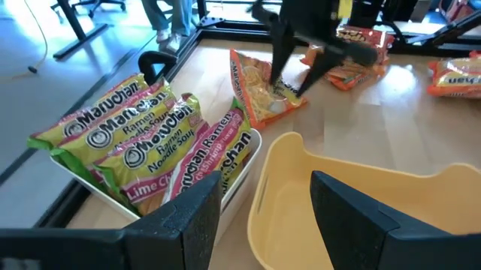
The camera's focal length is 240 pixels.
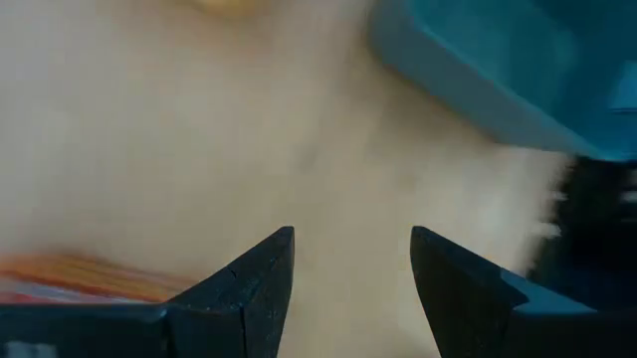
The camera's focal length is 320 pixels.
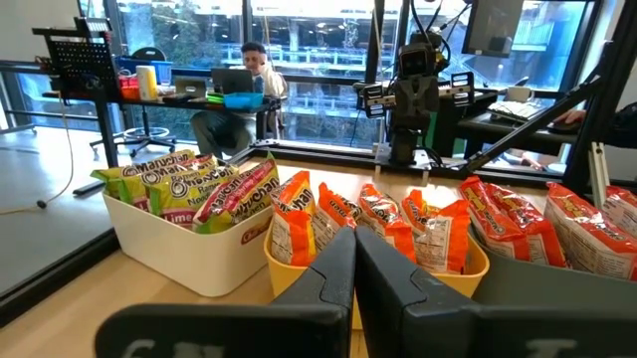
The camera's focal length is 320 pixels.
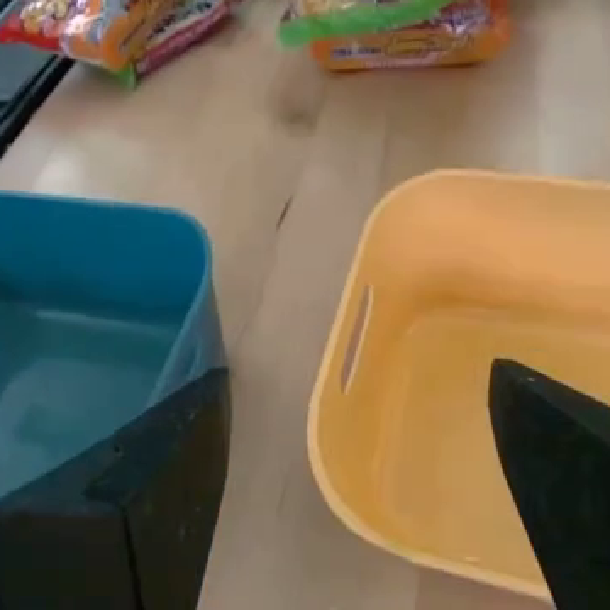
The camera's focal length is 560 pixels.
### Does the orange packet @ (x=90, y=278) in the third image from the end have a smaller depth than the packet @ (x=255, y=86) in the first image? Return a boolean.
True

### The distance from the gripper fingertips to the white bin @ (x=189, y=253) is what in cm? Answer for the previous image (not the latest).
26.1

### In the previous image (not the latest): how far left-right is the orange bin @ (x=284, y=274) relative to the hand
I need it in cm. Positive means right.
-4.4

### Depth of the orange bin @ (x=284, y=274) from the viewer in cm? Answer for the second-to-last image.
28.8

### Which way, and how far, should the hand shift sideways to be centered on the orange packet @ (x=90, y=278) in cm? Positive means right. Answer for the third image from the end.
-15.0

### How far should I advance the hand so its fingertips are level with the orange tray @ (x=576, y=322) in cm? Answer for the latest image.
13.6

